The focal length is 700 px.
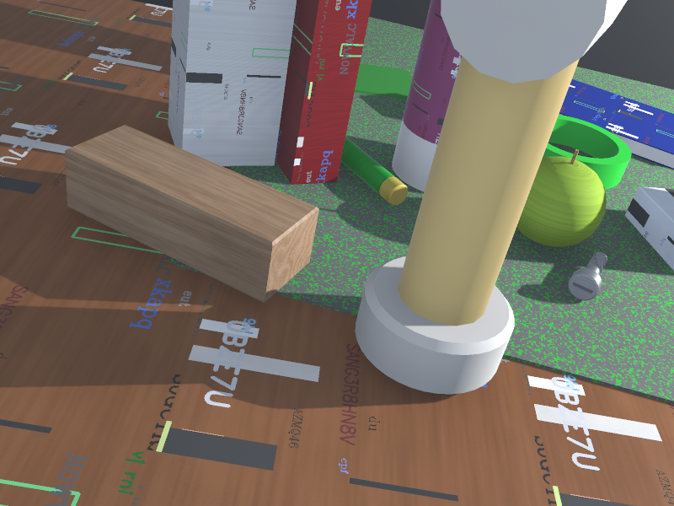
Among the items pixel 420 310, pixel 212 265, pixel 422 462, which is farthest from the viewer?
pixel 212 265

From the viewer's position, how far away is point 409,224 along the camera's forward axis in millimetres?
493

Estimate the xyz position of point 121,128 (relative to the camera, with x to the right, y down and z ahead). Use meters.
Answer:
(-0.137, -0.079, 0.448)

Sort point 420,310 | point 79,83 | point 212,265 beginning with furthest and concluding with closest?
point 79,83, point 212,265, point 420,310

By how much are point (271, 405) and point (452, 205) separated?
0.417 ft

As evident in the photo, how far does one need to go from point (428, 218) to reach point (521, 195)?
44mm

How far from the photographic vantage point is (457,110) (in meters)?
0.301

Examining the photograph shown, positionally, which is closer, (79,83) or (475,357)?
(475,357)

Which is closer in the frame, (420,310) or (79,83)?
(420,310)

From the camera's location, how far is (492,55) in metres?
0.269

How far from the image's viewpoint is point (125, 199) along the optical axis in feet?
1.343

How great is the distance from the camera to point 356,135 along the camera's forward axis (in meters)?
0.600

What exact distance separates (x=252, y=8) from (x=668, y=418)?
347 millimetres

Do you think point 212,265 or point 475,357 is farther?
point 212,265

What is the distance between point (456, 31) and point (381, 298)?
14.1 centimetres

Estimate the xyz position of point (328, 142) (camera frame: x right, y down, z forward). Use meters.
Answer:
(-0.006, -0.078, 0.501)

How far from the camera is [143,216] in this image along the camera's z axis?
1.341 ft

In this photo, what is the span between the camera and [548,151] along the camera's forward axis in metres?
0.585

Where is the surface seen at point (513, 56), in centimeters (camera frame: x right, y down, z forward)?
(6.7, -7.4, 26.6)

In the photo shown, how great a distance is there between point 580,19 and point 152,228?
26.0cm

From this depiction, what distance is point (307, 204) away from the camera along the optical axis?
0.411 m

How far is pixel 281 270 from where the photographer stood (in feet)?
1.304

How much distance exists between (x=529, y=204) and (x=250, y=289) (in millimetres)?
202
